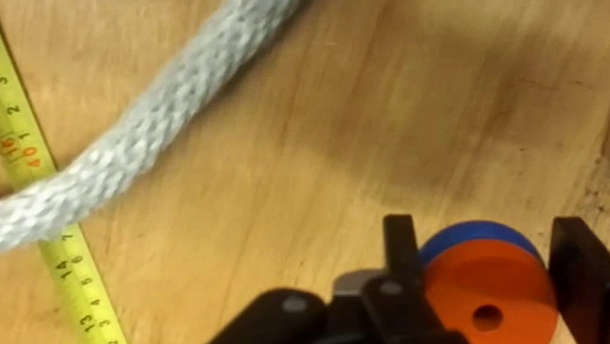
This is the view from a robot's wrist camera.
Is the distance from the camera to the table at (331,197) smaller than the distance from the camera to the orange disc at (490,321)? No.
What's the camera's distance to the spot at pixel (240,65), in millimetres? Around 209 mm.
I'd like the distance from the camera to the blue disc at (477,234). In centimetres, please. Around 16.5 cm.
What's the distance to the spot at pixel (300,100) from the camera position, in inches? Around 8.9 in.
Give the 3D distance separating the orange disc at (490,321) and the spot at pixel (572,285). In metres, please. Around 0.023 m.
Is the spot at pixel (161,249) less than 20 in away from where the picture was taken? Yes.
